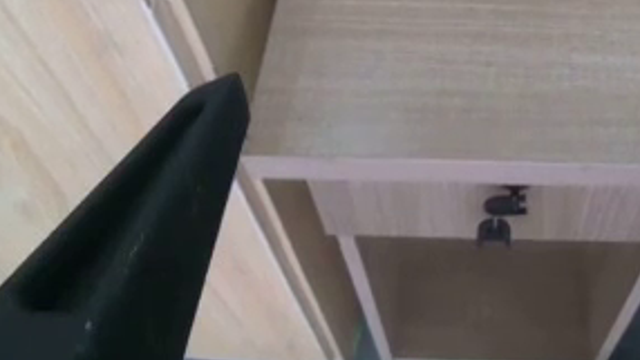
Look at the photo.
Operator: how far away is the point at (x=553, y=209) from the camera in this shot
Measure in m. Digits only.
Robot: 0.526
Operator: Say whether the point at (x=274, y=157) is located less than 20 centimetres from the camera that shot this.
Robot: no
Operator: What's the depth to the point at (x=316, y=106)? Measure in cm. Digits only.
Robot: 49.9
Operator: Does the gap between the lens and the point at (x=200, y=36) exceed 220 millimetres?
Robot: yes
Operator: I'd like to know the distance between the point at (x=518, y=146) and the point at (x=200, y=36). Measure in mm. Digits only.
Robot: 213
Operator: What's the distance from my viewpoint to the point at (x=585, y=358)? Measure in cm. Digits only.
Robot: 97.2
